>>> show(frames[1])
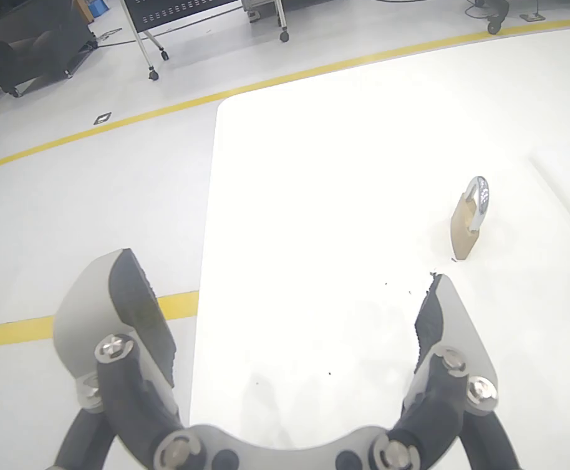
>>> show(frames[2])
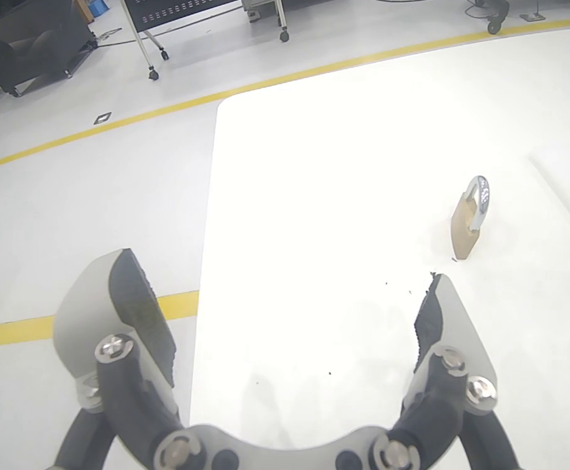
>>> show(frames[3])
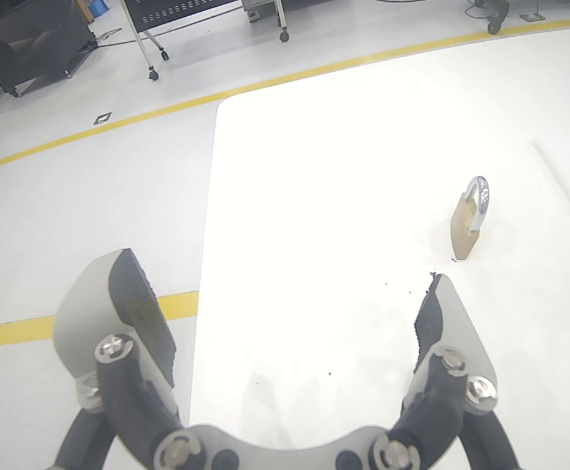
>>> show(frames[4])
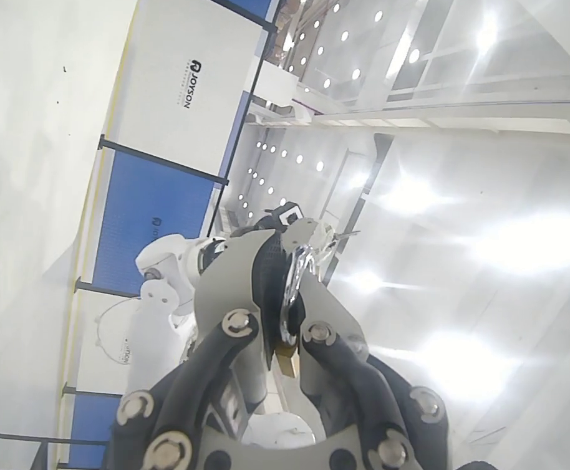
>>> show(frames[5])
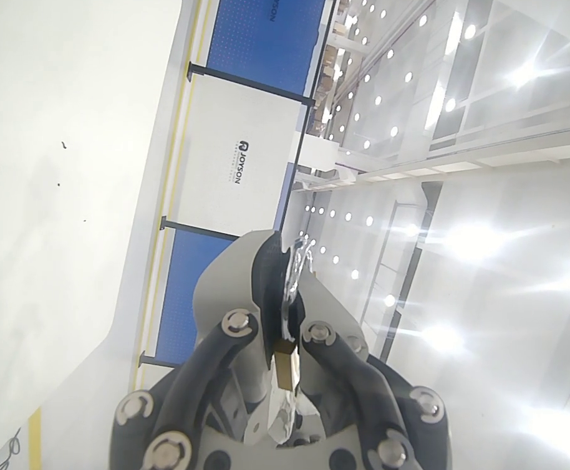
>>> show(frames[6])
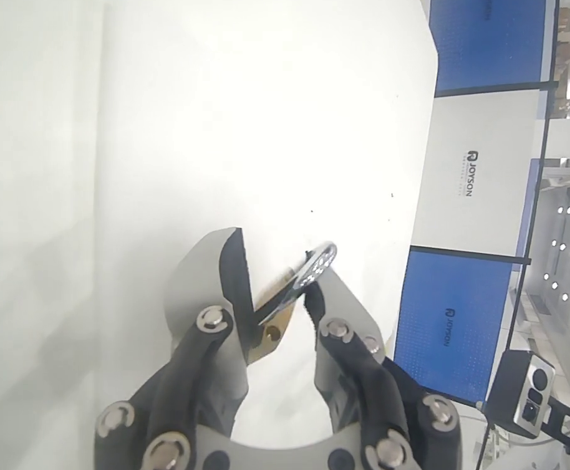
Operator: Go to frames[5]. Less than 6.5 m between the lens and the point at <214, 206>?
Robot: yes
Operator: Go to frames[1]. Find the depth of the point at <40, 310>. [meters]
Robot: 1.20
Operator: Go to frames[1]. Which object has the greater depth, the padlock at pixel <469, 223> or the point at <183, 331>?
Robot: point at <183, 331>
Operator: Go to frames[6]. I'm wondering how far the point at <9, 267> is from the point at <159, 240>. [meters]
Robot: 0.05
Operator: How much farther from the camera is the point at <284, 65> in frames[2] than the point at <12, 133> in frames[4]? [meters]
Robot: 1.79
